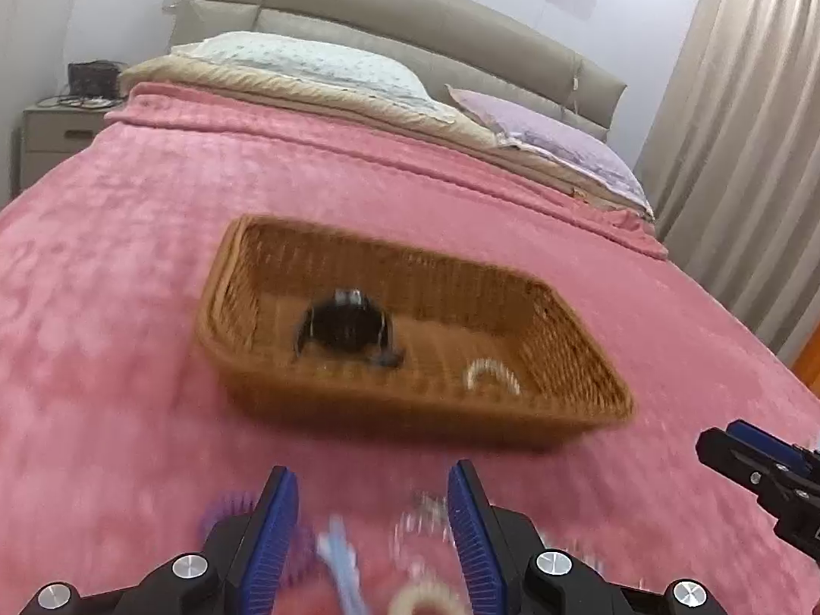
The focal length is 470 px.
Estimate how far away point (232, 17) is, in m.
1.24
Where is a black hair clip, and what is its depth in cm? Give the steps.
Position in the image: (340, 329)
Endpoints: (303, 318), (393, 332)
Apparent size = √((393 − 303)² + (332 − 318)²) = 91 px
Physical size ≈ 5.7 cm
Distance = focal length × physical size ÷ apparent size = 470 × 5.7 ÷ 91 = 29.4 cm
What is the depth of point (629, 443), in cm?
36.6
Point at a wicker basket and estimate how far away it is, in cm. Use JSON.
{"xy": [563, 344], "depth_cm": 37.1}
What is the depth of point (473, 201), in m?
0.91
